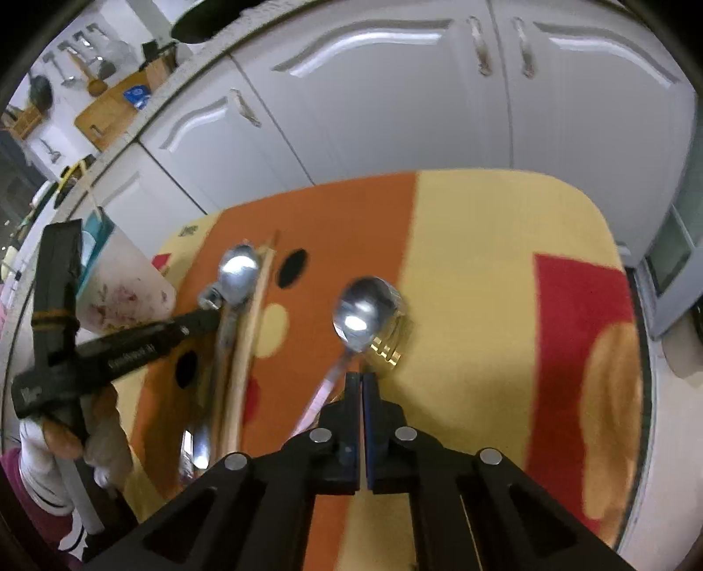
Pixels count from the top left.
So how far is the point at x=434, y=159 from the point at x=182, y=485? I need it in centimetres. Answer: Approximately 60.1 centimetres.
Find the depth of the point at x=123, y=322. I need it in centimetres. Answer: Approximately 19.9 centimetres.
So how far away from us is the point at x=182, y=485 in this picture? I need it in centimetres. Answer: Approximately 14.7 centimetres.
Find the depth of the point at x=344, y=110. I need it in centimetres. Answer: Approximately 39.8 centimetres.
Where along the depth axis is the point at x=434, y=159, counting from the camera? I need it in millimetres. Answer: Approximately 449 millimetres.
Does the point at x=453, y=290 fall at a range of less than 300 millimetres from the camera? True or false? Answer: True.
